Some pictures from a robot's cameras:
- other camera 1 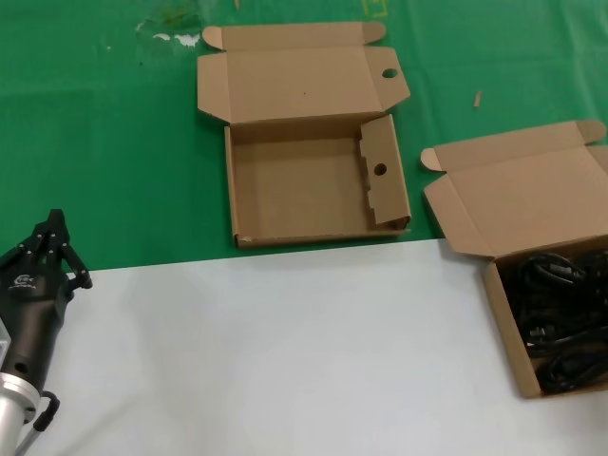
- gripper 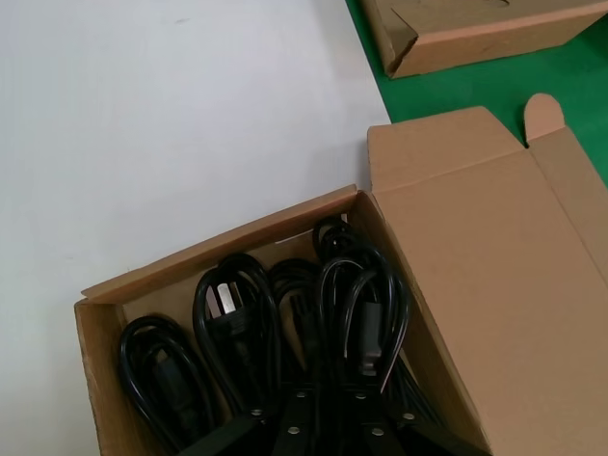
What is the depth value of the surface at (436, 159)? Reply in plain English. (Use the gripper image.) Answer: Maybe 272 mm.
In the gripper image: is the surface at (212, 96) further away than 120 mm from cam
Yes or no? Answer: yes
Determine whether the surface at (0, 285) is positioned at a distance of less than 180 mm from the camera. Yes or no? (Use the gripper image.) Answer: no
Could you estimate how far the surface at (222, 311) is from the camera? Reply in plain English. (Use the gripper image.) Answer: 230 mm, roughly.
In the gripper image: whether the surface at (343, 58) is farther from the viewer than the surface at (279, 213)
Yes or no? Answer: yes
